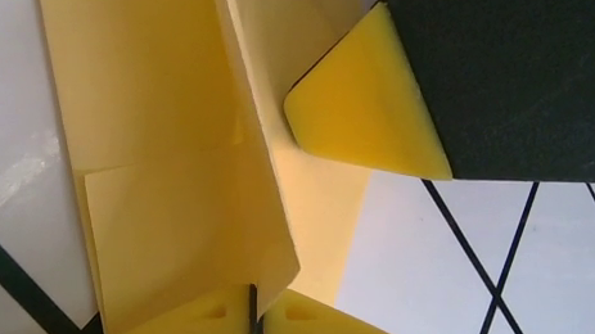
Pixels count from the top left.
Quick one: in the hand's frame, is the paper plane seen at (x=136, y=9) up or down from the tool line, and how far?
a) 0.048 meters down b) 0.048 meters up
b
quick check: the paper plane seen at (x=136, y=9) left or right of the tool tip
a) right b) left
b
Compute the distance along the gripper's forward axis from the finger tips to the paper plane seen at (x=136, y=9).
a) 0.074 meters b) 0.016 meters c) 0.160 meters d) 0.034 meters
d
